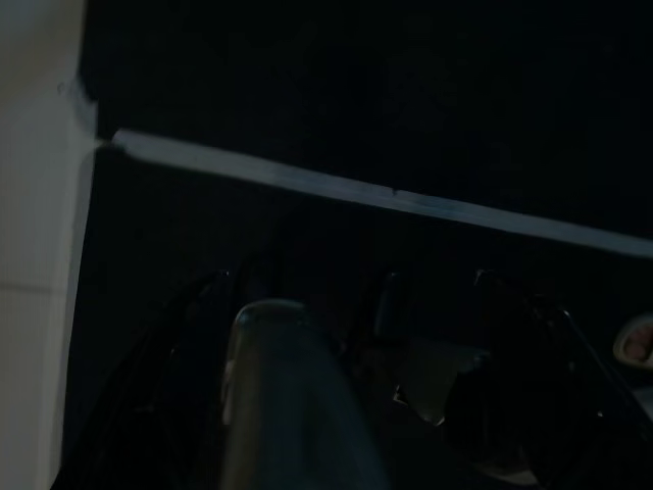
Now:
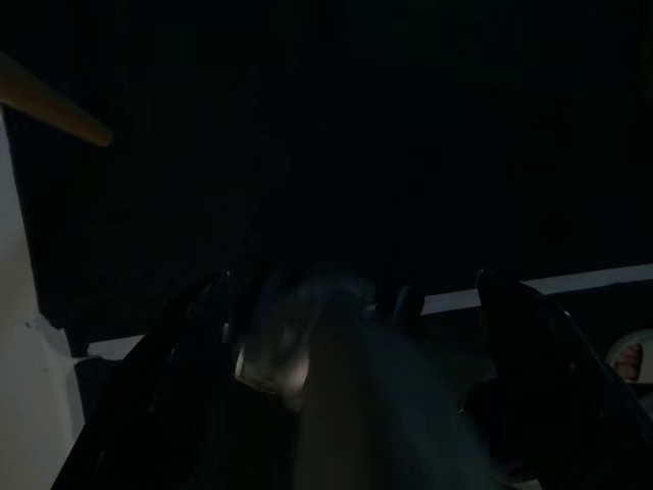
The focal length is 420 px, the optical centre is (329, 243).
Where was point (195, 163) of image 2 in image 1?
out of view
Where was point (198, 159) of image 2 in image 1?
out of view
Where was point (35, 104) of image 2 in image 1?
out of view
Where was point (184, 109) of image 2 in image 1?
out of view
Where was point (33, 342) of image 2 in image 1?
[60, 111]
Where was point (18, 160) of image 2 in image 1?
out of view
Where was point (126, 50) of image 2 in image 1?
out of view
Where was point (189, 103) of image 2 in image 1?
out of view
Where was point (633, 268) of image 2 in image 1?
out of view
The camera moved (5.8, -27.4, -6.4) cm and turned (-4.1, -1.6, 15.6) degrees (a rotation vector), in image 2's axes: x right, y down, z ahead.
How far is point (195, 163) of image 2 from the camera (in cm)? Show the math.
Match in image 1: out of view, so can't triangulate
Depth ≈ 62.3 cm
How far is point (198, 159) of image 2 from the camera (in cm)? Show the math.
Match in image 1: out of view, so can't triangulate
Depth ≈ 62.2 cm
